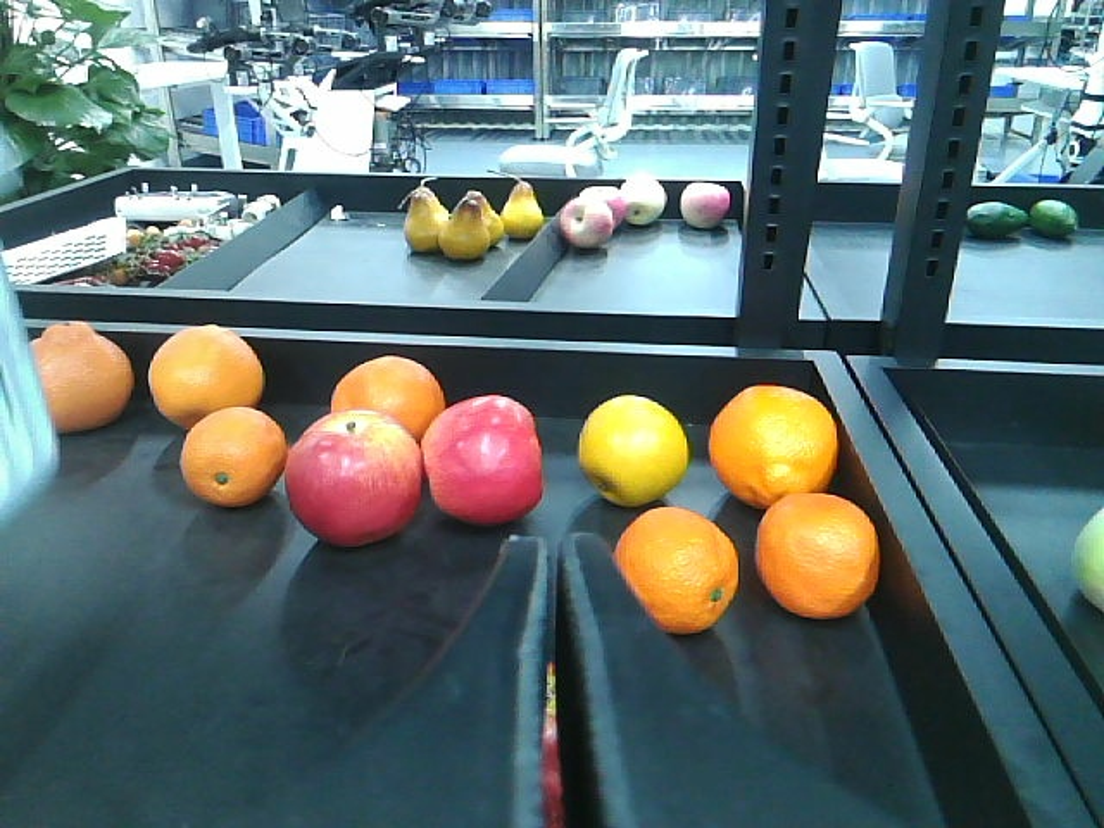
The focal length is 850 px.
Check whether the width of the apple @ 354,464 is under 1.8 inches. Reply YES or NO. NO.
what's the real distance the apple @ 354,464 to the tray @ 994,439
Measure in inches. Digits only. 21
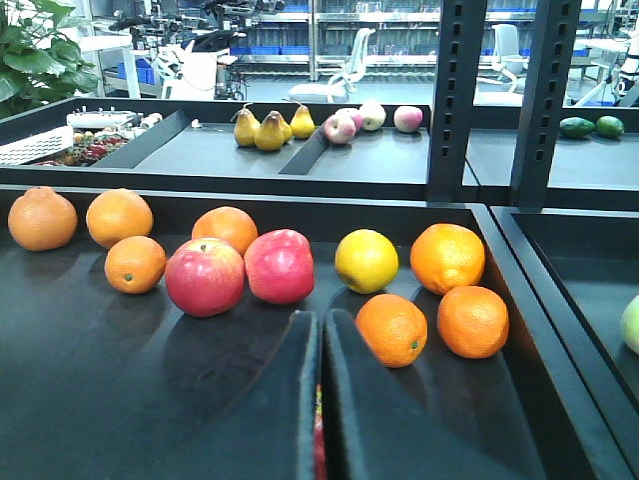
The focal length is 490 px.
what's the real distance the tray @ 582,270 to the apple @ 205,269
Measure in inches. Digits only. 21
